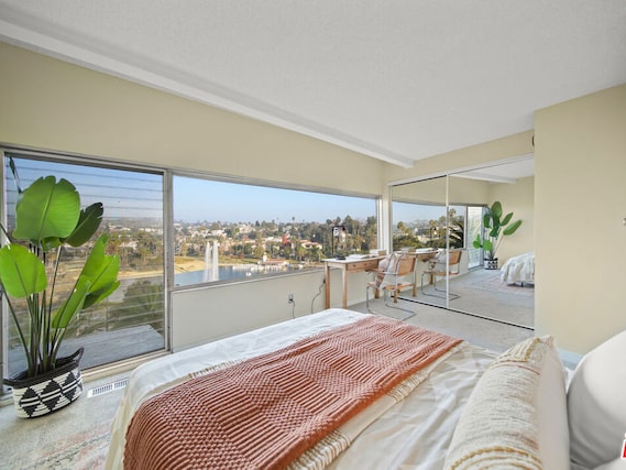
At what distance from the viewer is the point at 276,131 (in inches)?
132

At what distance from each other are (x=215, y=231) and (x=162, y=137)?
1.08 meters

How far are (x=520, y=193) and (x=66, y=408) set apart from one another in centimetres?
537

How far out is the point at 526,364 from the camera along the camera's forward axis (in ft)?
2.59

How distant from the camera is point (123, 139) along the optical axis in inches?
93.1

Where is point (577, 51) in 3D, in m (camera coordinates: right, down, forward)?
(1.88, -1.30, 1.73)

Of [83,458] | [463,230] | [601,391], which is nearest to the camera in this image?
[601,391]

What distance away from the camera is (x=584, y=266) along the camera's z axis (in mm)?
2349

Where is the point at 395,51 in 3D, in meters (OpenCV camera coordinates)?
(0.59, -1.30, 1.78)

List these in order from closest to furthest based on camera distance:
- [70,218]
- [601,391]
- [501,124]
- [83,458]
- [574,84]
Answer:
[601,391] < [83,458] < [70,218] < [574,84] < [501,124]

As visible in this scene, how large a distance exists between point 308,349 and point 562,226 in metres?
2.85

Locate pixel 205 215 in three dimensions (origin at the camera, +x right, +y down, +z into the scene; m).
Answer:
(-1.21, -0.22, 2.93)

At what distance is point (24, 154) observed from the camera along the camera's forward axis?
2.06 meters

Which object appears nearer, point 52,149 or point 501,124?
point 52,149

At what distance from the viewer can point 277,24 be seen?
160cm

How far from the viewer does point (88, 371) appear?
225cm

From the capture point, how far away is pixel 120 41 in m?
1.77

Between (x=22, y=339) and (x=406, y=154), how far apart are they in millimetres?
4611

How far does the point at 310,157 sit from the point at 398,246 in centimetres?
242

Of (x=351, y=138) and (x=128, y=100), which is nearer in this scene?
(x=128, y=100)

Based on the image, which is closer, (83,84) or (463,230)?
(83,84)

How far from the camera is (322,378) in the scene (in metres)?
1.11

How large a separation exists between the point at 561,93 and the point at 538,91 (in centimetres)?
24
